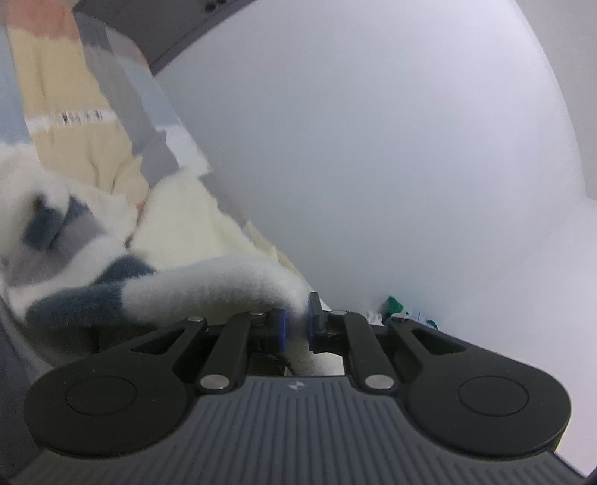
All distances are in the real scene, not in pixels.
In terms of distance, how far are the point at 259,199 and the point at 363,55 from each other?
2.816ft

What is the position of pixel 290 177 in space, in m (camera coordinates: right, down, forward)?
(-0.039, -0.275, 1.265)

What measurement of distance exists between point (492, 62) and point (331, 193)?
1218 mm

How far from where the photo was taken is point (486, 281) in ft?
4.749

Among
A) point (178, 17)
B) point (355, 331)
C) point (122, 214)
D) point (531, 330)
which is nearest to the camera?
point (355, 331)

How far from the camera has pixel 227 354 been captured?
0.073m

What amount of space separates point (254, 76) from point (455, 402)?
1337 mm

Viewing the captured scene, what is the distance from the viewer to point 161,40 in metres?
1.022

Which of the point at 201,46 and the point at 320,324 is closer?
the point at 320,324

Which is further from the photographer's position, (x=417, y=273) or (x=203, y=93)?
(x=417, y=273)

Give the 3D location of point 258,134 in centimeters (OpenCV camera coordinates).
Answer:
(-18.6, -46.4, 120.2)

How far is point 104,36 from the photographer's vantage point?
1.531 feet

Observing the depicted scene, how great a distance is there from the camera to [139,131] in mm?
494

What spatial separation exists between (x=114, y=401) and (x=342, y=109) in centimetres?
130.6

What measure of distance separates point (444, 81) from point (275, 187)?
101.6cm

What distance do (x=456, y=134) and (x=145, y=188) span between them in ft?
4.529

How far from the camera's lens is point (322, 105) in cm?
116.4

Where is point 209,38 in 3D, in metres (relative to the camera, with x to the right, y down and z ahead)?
(-0.432, -0.951, 1.039)

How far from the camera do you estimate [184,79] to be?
1102 mm

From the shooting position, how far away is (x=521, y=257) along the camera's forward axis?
139.2 centimetres

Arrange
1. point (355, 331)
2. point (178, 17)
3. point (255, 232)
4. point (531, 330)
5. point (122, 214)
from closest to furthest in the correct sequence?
1. point (355, 331)
2. point (122, 214)
3. point (255, 232)
4. point (178, 17)
5. point (531, 330)

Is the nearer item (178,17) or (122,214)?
(122,214)

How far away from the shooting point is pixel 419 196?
130.0cm
